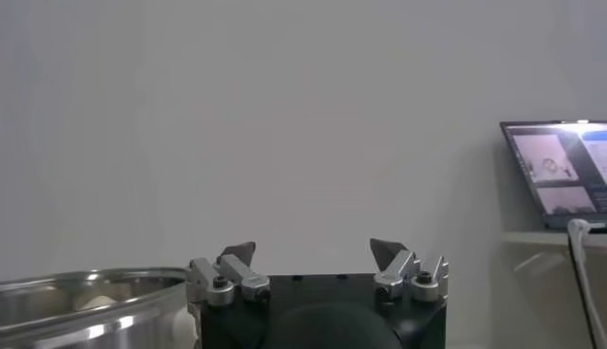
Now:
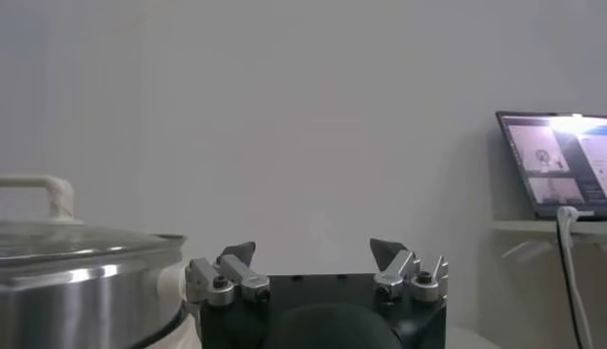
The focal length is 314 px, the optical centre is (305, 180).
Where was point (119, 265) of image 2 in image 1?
[135, 315]
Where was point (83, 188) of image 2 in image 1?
[95, 217]
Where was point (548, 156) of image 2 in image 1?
[556, 164]
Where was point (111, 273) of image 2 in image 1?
[127, 324]
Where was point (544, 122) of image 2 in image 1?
[550, 131]
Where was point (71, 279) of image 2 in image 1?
[89, 335]
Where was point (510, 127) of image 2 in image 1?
[515, 137]
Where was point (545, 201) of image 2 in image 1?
[555, 211]
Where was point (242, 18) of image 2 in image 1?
[243, 42]
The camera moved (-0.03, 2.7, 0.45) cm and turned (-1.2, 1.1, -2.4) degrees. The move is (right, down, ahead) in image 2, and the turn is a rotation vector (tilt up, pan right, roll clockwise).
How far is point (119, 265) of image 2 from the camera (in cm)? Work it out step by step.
Match in image 1: (135, 315)
Lens distortion: small
Without the rotation = (135, 315) rotated by (1.2, -1.1, 2.4) degrees = (123, 301)
Disparity in y = 301 - 265 = 36 px
Pixels from centre = 301 - 180 = 121 px
Depth = (focal length × move down - pixels from centre × move ahead) / disparity = (314 × 2.7 - 121 × 0.45) / 36 = (847.8 - 54.45) / 36 = 793.35 / 36 = 22.0 cm
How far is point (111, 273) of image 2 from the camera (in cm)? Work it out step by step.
Match in image 1: (127, 324)
Lens distortion: small
Without the rotation = (127, 324) rotated by (1.2, -1.1, 2.4) degrees = (115, 310)
Disparity in y = 310 - 273 = 37 px
Pixels from centre = 310 - 180 = 130 px
Depth = (focal length × move down - pixels from centre × move ahead) / disparity = (314 × 2.7 - 130 × 0.45) / 37 = (847.8 - 58.5) / 37 = 789.3 / 37 = 21.3 cm
